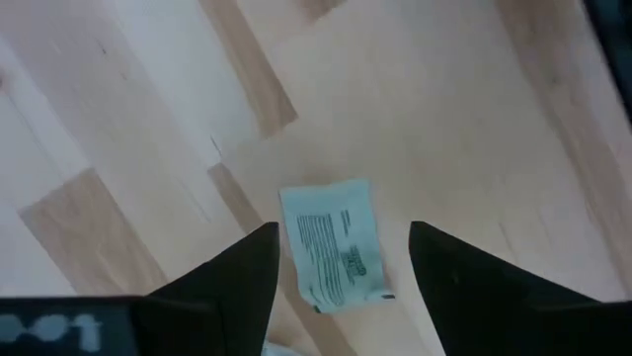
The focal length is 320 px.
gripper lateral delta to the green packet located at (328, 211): Left: 6 mm
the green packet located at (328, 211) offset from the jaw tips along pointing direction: 12 mm
